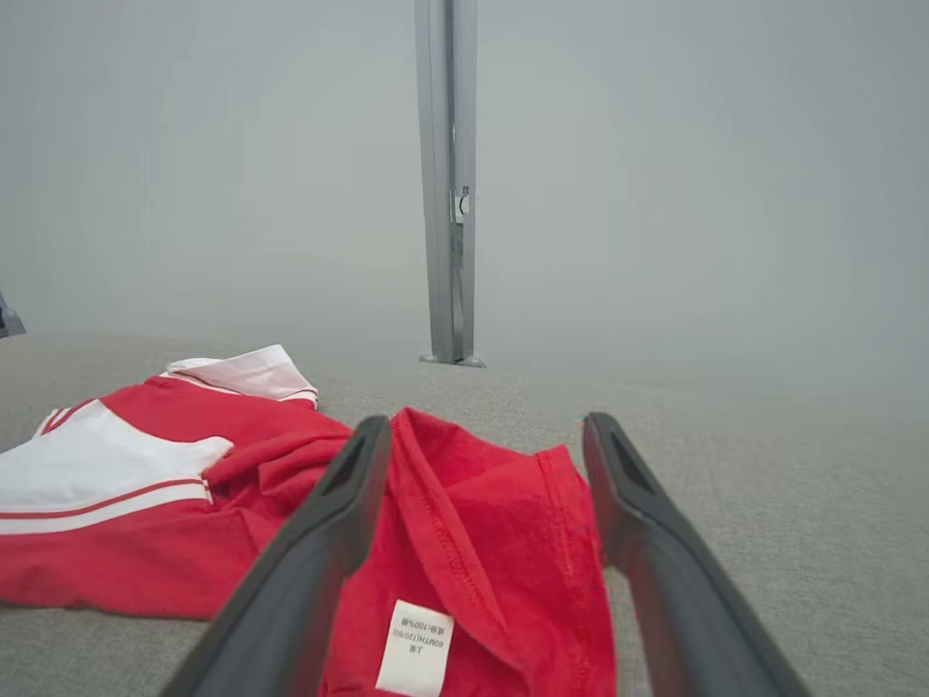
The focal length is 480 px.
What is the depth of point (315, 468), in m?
0.255
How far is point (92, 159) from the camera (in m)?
0.775
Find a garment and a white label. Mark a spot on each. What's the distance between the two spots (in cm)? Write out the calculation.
Garment: at (117, 519), depth ≈ 24.2 cm
White label: at (418, 640), depth ≈ 18.0 cm
Difference across the image ≈ 16.5 cm
Depth difference = 24.2 - 18.0 = 6.2 cm
Total distance = sqrt(difference across the image^2 + depth difference^2) = sqrt(16.5^2 + 6.2^2) = 17.6 cm
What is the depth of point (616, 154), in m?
0.593
